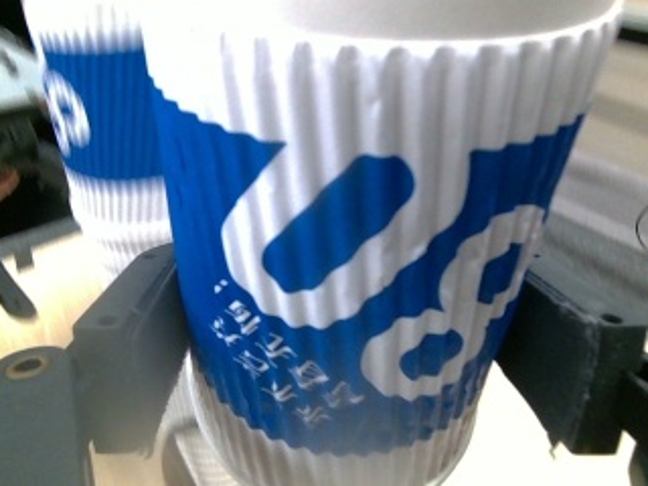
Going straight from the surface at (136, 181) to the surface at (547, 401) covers 15.6 centimetres.
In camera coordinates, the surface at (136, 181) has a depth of 17.2 centimetres.
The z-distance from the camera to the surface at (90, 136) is 16.2 centimetres.
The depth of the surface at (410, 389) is 6.8 centimetres.
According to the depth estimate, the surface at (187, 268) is 6.7 centimetres from the camera.
